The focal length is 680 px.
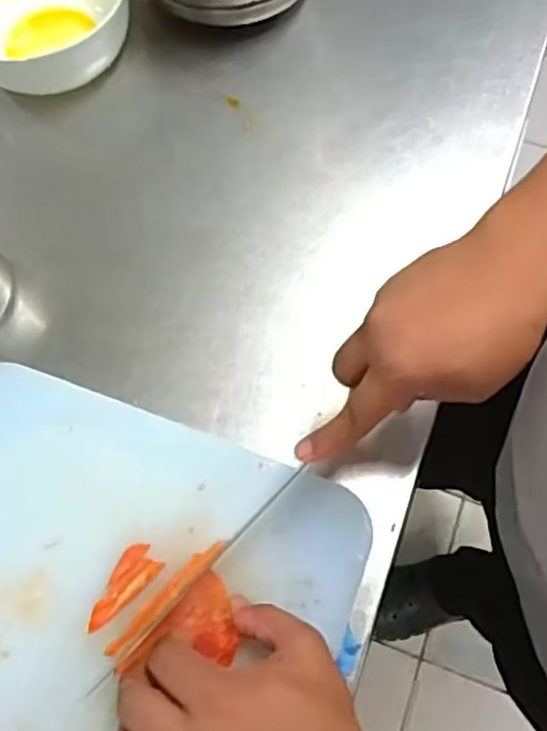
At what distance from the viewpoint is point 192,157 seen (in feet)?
2.16

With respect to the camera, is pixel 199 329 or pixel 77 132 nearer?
pixel 199 329

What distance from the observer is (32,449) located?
54.7 cm

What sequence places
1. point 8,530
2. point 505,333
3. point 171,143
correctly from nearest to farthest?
point 505,333 → point 8,530 → point 171,143

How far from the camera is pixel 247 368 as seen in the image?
1.927 feet

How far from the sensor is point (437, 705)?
1.28 meters

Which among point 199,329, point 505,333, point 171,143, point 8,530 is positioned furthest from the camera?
point 171,143

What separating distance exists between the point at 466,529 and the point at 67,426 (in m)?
0.94

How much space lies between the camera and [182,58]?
0.71 metres

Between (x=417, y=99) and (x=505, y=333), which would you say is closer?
(x=505, y=333)

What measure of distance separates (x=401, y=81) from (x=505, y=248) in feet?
1.26

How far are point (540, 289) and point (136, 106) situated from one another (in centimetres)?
48.1

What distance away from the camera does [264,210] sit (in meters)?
0.64

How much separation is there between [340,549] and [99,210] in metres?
0.37

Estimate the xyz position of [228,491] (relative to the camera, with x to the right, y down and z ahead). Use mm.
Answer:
(-33, 93, 530)

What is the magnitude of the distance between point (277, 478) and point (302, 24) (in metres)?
0.48

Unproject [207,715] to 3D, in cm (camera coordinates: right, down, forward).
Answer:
(-3.7, 20.0, 41.8)

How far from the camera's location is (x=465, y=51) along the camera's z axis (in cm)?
68.7

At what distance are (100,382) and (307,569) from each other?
22.8cm

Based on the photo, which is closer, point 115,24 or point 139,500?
point 139,500

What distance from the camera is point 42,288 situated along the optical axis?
24.39 inches

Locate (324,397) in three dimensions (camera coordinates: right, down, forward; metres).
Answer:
(0.044, 0.025, 0.576)

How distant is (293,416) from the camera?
57.1cm
